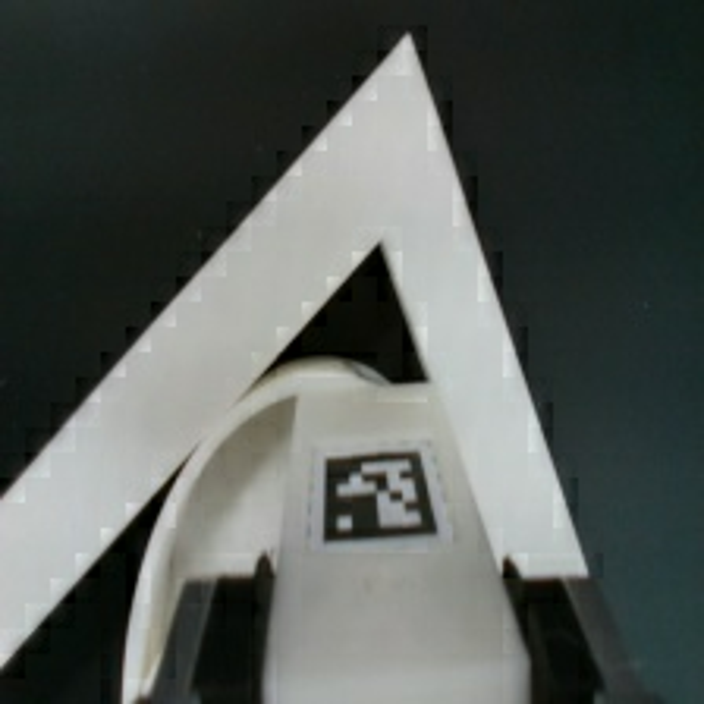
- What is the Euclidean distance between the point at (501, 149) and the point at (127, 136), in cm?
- 11.2 centimetres.
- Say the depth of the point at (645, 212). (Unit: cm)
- 15.6 centimetres.
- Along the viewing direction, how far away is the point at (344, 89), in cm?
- 14.9 centimetres.
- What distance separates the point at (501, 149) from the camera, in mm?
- 152 millimetres.
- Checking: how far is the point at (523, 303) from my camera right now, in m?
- 0.157 metres.
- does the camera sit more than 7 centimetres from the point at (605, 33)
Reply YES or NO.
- YES.
